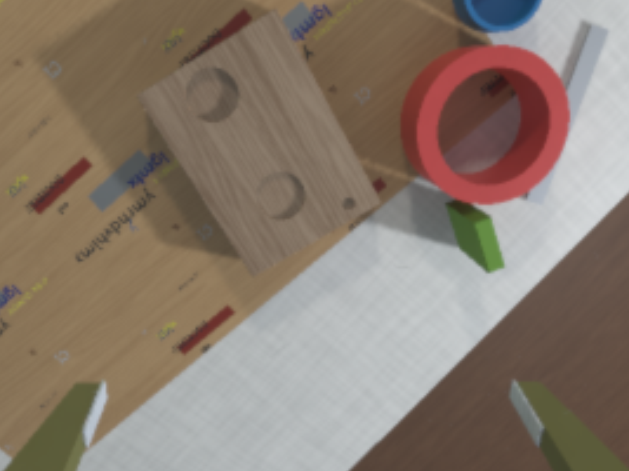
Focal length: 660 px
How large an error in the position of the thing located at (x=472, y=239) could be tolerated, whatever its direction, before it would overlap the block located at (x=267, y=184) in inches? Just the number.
2.3
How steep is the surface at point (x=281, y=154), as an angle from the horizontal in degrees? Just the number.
0
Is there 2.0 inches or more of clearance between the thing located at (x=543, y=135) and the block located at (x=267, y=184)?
no
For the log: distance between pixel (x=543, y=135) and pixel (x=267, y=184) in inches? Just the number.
7.4
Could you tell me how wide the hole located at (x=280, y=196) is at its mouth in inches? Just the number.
1.3
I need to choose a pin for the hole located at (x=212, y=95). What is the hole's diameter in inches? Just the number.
1.4
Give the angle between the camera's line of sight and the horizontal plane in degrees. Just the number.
74
